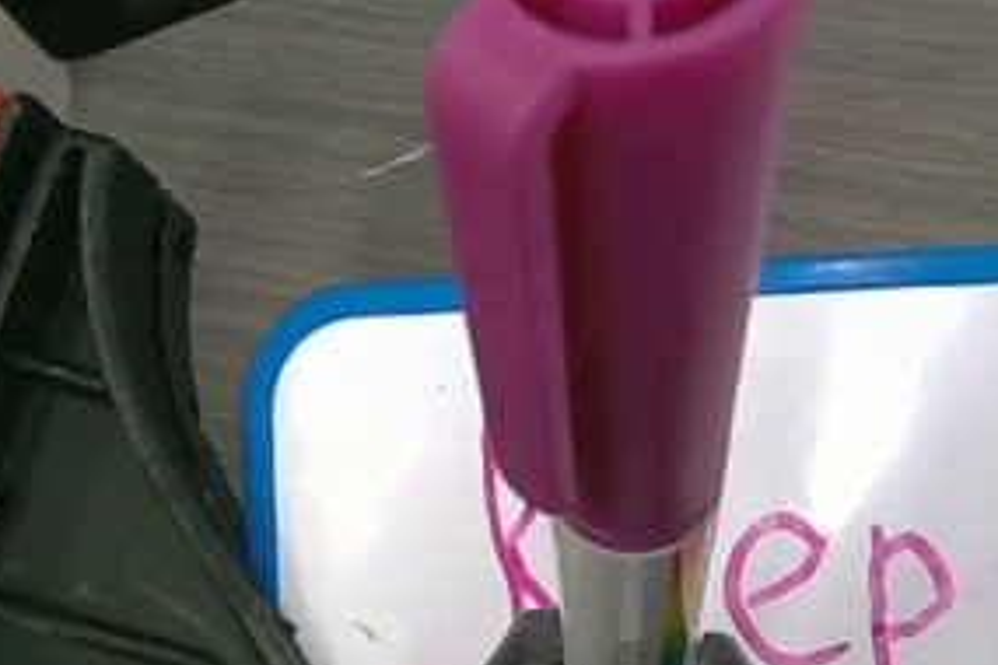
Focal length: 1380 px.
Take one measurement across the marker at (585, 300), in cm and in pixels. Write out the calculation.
True size ≈ 1.4 cm
Opposite edges: (459, 279), (745, 328)
Size in pixels = √((745 − 459)² + (328 − 279)²) = 290 px
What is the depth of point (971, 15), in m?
0.38
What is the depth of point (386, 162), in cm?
40.2
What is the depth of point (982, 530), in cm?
20.2
